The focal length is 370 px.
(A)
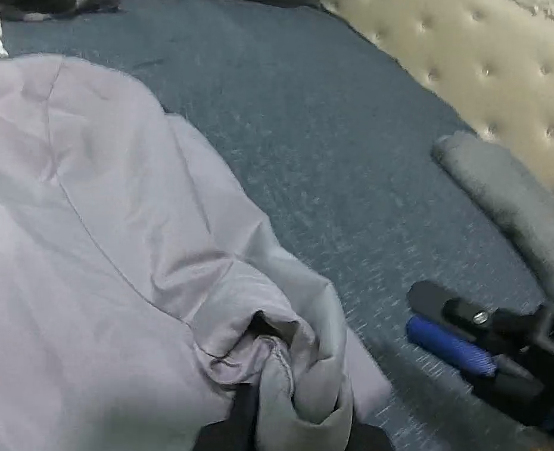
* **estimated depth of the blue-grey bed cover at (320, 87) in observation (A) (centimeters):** 55.1
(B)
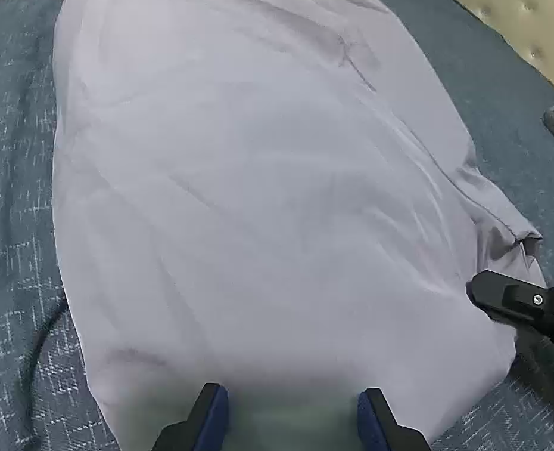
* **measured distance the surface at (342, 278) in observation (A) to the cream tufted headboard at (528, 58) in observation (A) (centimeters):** 69.8
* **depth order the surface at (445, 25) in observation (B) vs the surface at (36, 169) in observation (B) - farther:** surface at (445, 25) in observation (B)
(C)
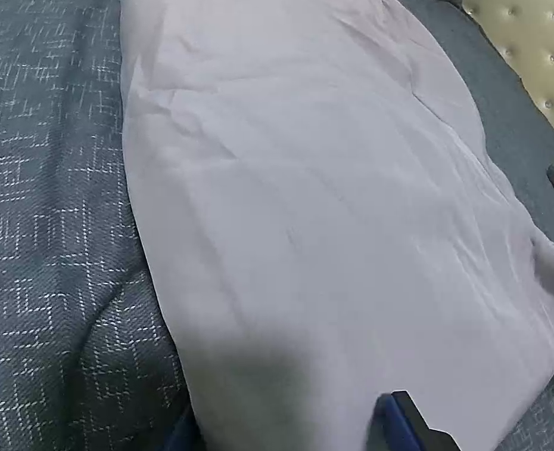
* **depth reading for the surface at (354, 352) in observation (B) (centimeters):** 12.9
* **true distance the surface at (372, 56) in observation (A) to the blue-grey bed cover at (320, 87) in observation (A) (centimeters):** 34.4
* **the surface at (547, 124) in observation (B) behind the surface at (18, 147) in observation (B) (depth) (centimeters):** 31.1
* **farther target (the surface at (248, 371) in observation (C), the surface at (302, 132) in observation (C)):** surface at (302, 132) in observation (C)
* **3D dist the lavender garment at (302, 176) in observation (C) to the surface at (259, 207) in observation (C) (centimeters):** 2.6
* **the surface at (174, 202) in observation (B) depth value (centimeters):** 14.3
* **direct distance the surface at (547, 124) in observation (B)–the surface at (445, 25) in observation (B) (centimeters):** 30.3
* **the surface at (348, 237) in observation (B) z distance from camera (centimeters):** 15.3
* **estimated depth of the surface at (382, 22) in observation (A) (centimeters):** 84.2
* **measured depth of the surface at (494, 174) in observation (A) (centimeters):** 45.7
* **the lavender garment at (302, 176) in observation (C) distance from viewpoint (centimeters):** 14.8
